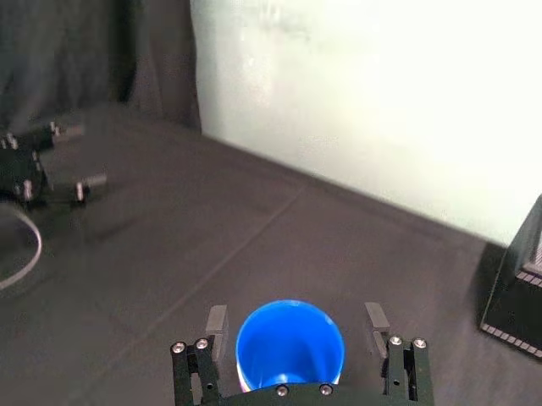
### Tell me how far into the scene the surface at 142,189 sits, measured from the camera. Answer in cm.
51.0cm

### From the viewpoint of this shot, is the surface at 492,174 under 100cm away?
Yep

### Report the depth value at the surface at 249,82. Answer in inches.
34.3in

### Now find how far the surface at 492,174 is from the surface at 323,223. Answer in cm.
39.5cm

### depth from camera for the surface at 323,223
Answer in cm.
44.8cm

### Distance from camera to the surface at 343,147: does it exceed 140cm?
Nope

